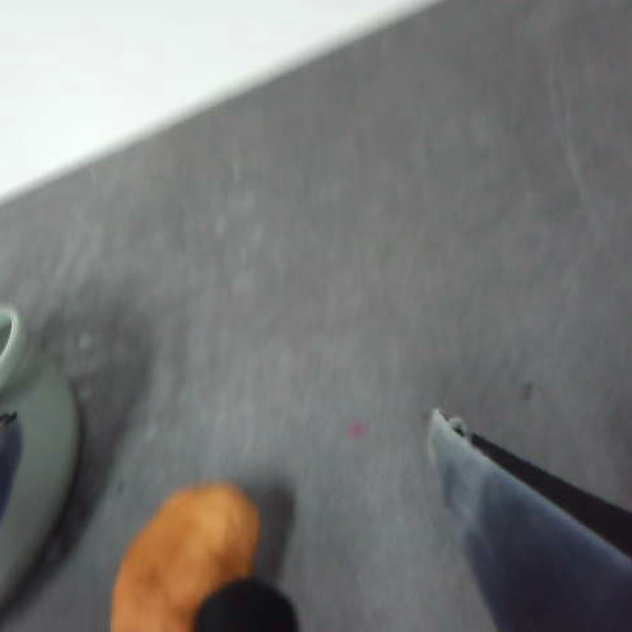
Suppose a robot drags the potato located at (190, 554) a little to the left. Relative to the image, is that away from the centre or toward the centre?
Away from the centre
Viewed in portrait after an anticlockwise quarter-turn, does the potato located at (190, 554) lie toward the bottom or top?
Bottom
